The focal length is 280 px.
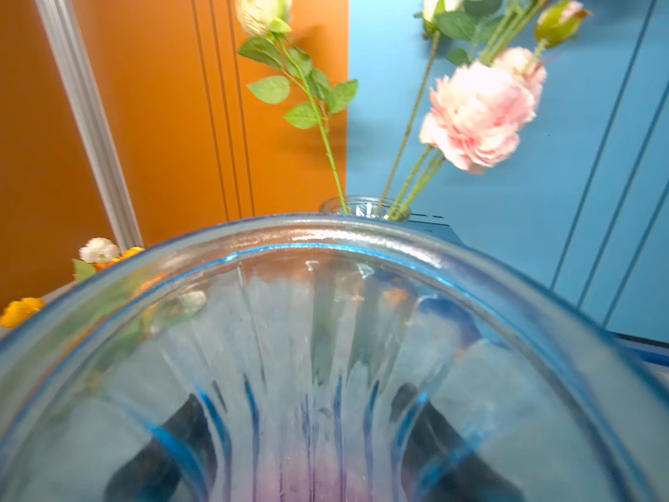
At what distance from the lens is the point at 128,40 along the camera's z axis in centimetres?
51.6

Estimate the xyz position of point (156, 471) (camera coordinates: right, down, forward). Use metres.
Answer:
(-0.039, 0.045, 0.059)

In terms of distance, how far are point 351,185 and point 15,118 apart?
0.674 metres

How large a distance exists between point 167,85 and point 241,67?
179 mm

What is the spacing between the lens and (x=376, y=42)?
409 millimetres

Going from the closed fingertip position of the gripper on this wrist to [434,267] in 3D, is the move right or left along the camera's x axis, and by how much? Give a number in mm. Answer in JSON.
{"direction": "right", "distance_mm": 34}

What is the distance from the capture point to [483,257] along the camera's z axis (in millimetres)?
74

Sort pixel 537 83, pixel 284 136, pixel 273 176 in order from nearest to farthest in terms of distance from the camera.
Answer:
pixel 537 83 → pixel 284 136 → pixel 273 176

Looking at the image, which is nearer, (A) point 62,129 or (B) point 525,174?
(B) point 525,174

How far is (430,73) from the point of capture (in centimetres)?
40.6

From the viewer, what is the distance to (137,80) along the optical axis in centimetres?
54.7

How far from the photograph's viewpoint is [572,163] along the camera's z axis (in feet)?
1.308

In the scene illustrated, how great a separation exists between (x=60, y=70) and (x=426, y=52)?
745mm

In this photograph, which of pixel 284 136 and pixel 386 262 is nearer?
pixel 386 262

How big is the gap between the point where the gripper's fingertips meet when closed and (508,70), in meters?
0.305

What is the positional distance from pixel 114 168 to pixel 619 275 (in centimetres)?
100.4

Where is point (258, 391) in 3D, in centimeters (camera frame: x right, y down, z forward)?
(-2.1, 3.7, 7.8)

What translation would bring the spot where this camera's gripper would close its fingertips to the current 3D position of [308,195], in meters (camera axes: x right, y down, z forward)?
(-0.043, -0.149, 0.441)

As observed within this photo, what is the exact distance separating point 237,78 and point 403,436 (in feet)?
1.856

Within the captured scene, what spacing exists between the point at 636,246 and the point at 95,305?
1.884 ft

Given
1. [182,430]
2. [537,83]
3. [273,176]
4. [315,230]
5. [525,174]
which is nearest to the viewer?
[182,430]

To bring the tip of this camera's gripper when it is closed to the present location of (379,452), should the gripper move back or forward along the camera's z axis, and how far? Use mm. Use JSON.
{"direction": "back", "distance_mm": 27}

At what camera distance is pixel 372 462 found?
0.068 meters

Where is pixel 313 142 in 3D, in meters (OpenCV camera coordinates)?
(-0.039, -0.180, 0.493)

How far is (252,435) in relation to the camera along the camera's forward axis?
75mm

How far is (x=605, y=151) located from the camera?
0.384 metres

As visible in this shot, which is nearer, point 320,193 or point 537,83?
point 537,83
